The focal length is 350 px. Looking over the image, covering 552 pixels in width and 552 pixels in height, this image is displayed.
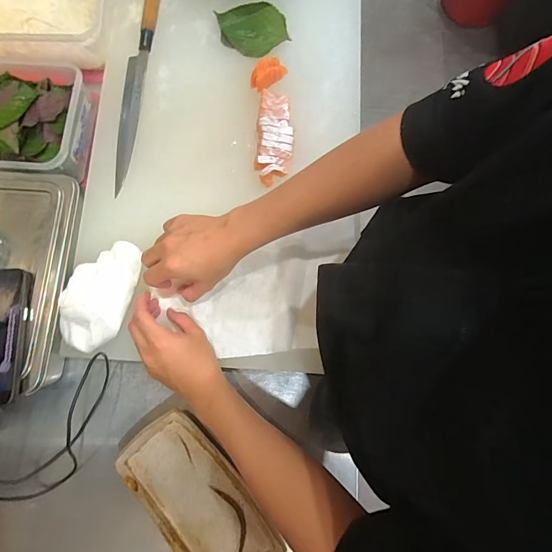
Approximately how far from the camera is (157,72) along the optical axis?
0.523 meters

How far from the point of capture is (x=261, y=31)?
54.8 centimetres

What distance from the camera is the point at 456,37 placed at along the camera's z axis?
1620 mm

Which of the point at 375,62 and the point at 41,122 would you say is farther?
the point at 375,62

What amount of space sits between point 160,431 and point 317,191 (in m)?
0.350

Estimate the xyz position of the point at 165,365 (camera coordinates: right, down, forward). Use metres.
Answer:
(-0.128, 0.101, 0.387)

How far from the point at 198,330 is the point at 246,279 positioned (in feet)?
0.320

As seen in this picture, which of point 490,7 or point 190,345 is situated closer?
point 190,345

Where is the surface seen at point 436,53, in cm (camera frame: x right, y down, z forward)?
(70.0, -98.5, 161.9)

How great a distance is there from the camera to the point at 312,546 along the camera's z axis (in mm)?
309

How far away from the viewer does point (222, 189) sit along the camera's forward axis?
0.504 metres

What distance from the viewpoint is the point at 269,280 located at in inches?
18.68

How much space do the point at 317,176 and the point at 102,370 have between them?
1.268 feet

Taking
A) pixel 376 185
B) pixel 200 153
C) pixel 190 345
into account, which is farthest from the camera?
pixel 200 153

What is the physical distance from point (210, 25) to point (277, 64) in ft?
0.439

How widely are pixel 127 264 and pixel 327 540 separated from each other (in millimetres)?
376

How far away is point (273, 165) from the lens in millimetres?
494

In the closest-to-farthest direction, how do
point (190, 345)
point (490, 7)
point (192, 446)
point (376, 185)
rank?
1. point (376, 185)
2. point (190, 345)
3. point (192, 446)
4. point (490, 7)

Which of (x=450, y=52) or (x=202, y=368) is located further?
(x=450, y=52)

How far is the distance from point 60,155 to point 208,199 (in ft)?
0.670

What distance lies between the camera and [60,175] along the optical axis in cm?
44.8

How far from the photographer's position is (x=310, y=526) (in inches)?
12.48

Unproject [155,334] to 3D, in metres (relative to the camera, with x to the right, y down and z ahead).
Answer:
(-0.139, 0.066, 0.385)
